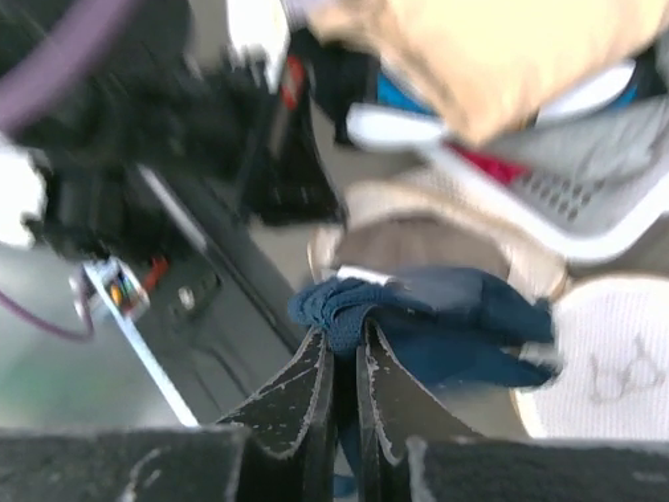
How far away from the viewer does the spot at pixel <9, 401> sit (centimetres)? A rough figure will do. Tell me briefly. Measured from the camera, the spot at pixel <9, 401> is 58cm away.
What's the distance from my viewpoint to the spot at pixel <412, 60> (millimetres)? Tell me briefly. The spot at pixel <412, 60> has a depth from the camera of 373mm.
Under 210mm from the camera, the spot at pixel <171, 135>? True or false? false
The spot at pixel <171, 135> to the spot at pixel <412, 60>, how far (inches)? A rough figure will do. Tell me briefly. The distance from the spot at pixel <171, 135> to the spot at pixel <412, 60> is 8in.
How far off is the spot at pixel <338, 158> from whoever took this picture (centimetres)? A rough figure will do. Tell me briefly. The camera sees the spot at pixel <338, 158> at a depth of 51cm.
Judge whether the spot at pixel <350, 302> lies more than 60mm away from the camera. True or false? true
